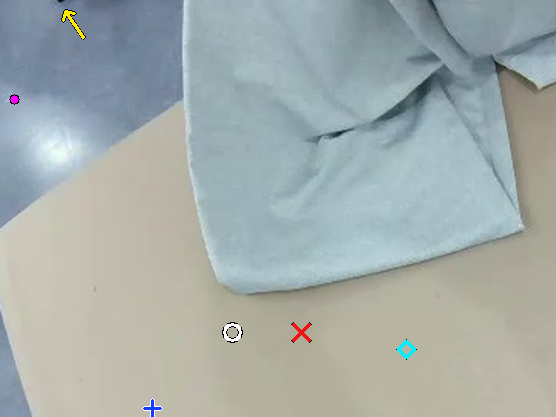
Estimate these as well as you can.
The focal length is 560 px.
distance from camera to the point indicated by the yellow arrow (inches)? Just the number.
82.0
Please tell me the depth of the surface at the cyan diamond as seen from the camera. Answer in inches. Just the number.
17.5
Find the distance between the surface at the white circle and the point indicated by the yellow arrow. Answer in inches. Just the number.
79.3
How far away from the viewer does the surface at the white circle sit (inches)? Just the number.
19.4
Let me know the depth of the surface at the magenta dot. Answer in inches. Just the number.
78.8
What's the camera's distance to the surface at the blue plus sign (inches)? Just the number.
19.4
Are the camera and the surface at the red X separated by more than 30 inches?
no
